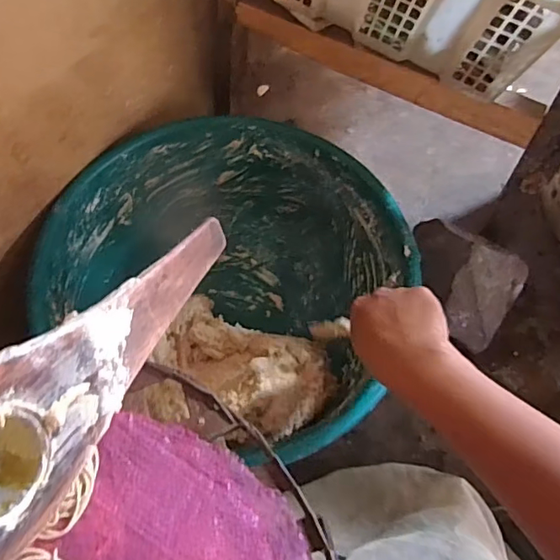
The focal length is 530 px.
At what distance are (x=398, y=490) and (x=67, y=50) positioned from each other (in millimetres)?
590

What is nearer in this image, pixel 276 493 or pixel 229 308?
pixel 276 493

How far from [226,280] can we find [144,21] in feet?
1.242

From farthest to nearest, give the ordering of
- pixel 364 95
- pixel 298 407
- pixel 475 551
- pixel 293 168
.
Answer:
1. pixel 364 95
2. pixel 293 168
3. pixel 298 407
4. pixel 475 551

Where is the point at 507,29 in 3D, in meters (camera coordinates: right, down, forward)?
(0.235, -0.262, 0.526)

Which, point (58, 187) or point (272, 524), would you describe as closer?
point (272, 524)

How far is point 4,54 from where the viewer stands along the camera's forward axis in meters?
0.465

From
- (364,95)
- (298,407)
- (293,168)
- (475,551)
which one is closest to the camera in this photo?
(475,551)

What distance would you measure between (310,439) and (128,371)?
31.6 centimetres

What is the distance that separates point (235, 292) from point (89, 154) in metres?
0.283

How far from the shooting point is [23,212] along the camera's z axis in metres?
0.604

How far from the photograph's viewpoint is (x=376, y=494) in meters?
0.615

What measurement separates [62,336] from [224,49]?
67.1 centimetres

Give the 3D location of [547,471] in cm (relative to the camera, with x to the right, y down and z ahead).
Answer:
(15.9, 10.9, 35.6)

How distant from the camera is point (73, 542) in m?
0.382

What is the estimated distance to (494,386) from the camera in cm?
39.3

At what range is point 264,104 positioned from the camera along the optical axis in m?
0.976

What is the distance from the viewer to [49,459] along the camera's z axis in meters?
0.210

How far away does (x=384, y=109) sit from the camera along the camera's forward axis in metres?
1.014

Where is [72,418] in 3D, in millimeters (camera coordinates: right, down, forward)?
(-83, 52, 220)

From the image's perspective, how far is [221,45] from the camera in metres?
0.761

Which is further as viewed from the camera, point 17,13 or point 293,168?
point 293,168

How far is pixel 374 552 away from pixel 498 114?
1.613 feet
